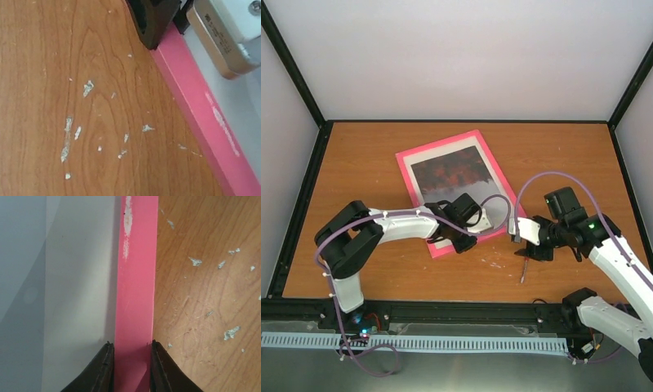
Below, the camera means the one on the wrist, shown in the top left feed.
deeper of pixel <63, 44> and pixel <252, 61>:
Pixel <63, 44>.
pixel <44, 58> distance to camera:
249 mm.
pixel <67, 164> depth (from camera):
235 mm.
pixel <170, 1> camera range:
185 mm.
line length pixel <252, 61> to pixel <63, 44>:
154 mm.
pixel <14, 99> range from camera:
239 mm.
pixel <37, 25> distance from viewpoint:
254 mm.
